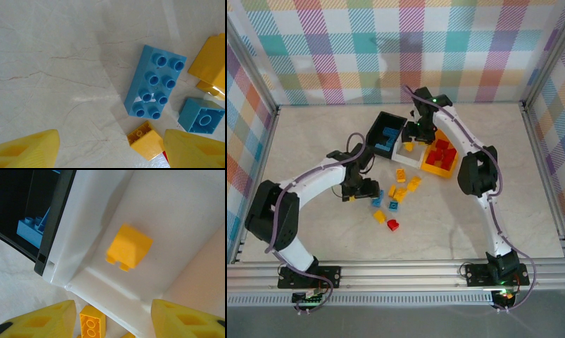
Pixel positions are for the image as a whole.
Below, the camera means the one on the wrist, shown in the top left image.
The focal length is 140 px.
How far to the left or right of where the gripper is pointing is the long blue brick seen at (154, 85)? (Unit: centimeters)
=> Right: 3.7 centimeters.
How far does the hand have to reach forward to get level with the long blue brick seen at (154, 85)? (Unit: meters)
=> 0.037 meters.
